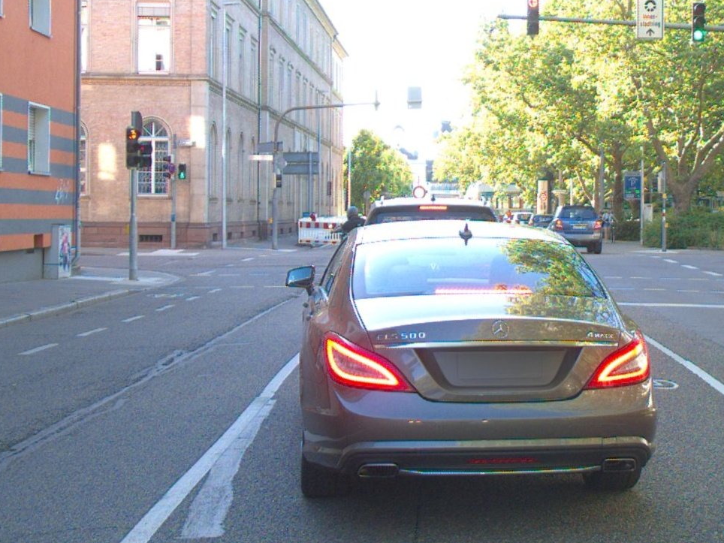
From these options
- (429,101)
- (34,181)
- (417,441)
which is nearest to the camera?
(417,441)

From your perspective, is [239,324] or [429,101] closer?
[239,324]

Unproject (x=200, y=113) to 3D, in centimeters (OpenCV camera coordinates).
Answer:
(-584, -548, 4463)

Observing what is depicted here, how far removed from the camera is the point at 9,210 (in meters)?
23.7

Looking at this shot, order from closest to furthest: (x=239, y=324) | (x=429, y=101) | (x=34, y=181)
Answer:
(x=239, y=324)
(x=34, y=181)
(x=429, y=101)

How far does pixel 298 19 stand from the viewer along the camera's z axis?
68977 mm

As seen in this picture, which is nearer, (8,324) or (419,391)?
(419,391)

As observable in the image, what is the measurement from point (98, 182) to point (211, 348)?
32235 millimetres

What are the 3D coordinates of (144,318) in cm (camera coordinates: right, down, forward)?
(-316, 65, 1819)

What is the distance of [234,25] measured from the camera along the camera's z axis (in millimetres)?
50186

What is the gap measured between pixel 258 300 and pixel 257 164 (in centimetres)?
3538

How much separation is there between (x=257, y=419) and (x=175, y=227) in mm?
36010

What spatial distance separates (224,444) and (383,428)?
2.82 meters

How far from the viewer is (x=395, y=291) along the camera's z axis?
620cm

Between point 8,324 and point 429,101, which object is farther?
point 429,101

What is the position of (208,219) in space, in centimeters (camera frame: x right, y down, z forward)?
(-556, -182, 4489)

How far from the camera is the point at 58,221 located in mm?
26597

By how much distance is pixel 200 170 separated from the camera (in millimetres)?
44700

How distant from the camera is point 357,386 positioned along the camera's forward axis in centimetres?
574

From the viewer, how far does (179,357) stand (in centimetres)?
1329

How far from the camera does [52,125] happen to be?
85.7ft

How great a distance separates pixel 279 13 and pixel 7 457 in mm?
54574

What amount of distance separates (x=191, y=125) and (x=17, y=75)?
20764 millimetres
